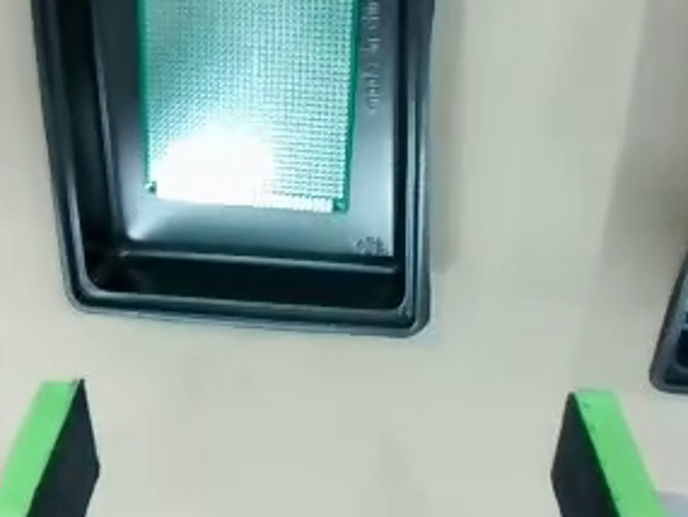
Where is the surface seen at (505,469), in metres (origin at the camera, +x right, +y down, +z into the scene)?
(0.072, 0.094, 0.373)

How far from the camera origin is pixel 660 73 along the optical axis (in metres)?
0.29

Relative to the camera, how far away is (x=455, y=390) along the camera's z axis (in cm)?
35.8

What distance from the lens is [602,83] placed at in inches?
11.52

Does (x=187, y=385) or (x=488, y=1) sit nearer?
(x=488, y=1)

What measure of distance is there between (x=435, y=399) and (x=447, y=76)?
0.14 metres

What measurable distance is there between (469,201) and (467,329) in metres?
0.06

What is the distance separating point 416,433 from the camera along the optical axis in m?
0.37

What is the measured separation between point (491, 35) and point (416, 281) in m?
0.09

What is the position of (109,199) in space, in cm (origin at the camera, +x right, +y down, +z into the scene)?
(-9.3, -2.2, 33.3)

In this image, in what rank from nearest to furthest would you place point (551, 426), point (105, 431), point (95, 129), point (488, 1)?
point (488, 1)
point (95, 129)
point (551, 426)
point (105, 431)

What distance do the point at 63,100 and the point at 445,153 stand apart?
5.48 inches

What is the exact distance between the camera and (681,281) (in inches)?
11.46

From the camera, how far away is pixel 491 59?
0.29m

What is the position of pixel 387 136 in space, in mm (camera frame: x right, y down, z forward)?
(16, -44, 310)

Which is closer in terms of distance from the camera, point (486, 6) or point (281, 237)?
point (486, 6)

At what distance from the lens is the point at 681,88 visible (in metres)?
0.29

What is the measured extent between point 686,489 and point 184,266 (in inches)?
9.60

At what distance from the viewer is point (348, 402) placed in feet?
1.20

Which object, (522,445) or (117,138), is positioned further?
(522,445)

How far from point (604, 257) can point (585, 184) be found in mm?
31

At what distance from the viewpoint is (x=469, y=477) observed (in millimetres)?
377

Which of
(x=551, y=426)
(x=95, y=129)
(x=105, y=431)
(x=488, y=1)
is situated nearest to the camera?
(x=488, y=1)
